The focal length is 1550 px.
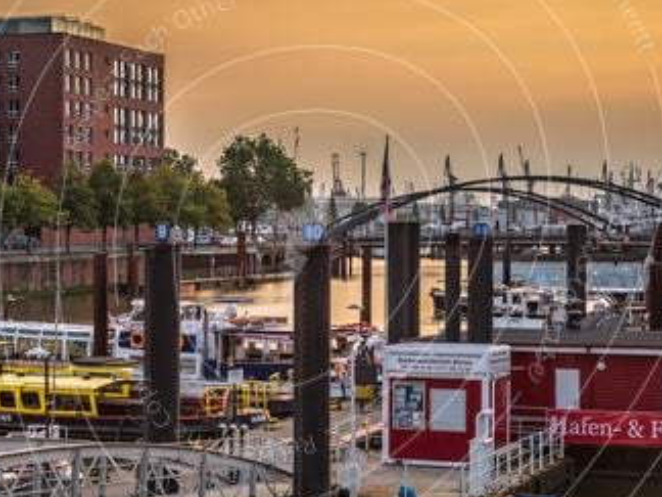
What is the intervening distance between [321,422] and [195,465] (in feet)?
5.57

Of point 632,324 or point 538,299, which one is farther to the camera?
point 538,299

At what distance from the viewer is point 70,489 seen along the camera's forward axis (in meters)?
16.3

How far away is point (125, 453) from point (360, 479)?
745cm

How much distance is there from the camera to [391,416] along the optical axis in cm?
2592

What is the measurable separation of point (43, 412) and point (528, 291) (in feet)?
135

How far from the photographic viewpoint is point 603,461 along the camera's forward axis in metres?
29.1

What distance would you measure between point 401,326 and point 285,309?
126 ft

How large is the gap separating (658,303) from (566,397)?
835cm

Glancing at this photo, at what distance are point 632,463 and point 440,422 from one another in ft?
17.0

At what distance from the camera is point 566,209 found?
34.7 meters

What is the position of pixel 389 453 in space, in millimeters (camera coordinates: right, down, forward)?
(973, 3417, 25833)

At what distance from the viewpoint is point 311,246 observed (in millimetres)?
19634

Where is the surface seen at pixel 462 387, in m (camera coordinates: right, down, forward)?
(2.18, 2.30, 25.61)

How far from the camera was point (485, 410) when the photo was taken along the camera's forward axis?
25.3m

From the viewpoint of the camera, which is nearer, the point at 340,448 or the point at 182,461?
the point at 182,461

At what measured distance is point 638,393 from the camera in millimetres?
29509

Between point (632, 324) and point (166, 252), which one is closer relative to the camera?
point (166, 252)

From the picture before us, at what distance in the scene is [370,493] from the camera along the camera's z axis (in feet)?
77.4

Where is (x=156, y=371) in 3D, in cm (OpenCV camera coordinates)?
(-247, 173, 2184)

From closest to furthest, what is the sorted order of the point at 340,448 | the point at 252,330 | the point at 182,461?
the point at 182,461 < the point at 340,448 < the point at 252,330

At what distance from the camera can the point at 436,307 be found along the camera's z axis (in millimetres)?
70675

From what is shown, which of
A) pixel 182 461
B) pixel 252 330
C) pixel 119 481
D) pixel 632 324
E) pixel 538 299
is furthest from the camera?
pixel 538 299
